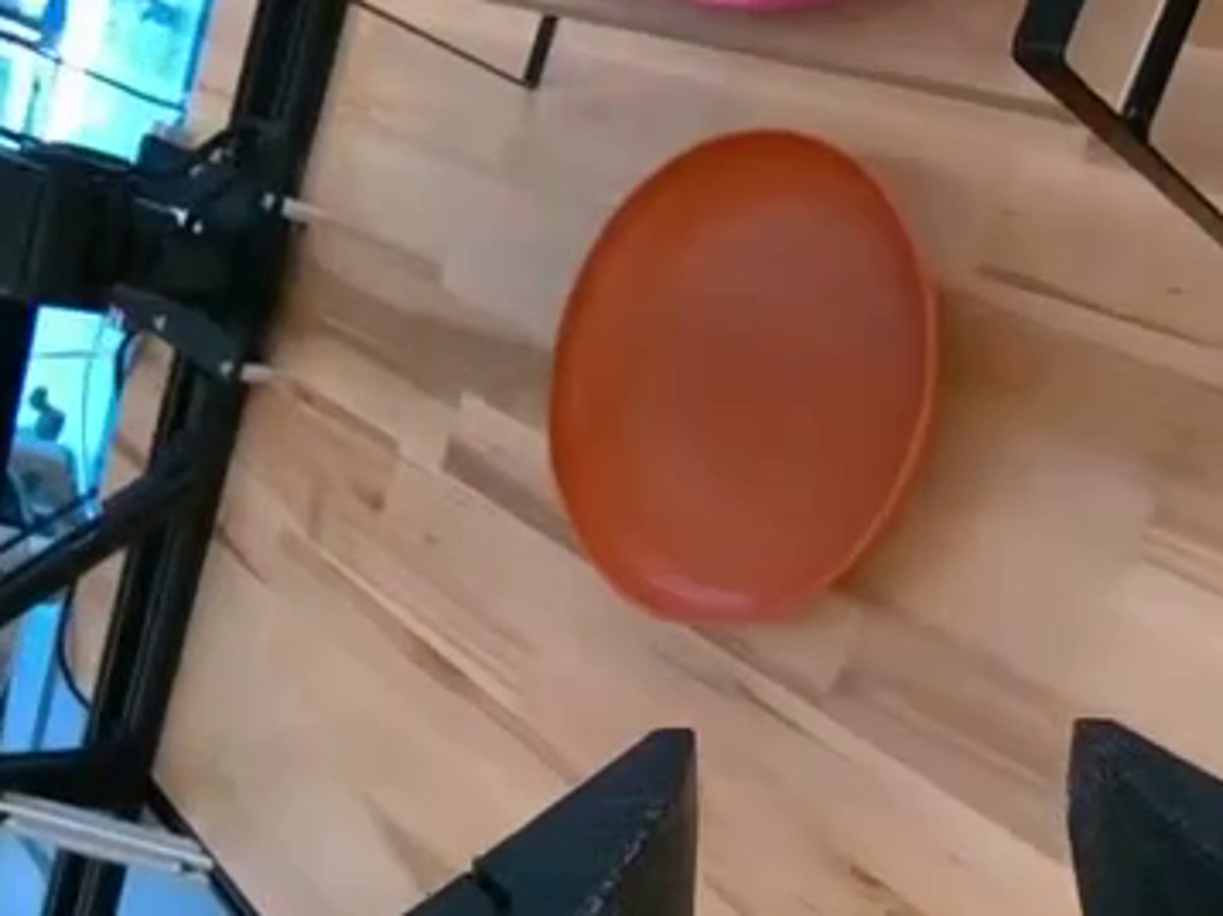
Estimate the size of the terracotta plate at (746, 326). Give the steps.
Physical span ≈ 19.4 cm
Edges: (743, 135), (743, 620)
Span in pixels = 620 − 135 = 485 px
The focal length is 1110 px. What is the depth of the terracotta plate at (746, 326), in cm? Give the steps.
Distance from the camera = focal length × physical span / span in pixels = 1110 × 19.4 / 485 = 44.4 cm
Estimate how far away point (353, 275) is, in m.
0.653
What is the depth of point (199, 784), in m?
0.740
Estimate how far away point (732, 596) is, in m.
0.441
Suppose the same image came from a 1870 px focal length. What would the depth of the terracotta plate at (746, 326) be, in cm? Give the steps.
Distance from the camera = focal length × physical span / span in pixels = 1870 × 19.4 / 485 = 74.8 cm
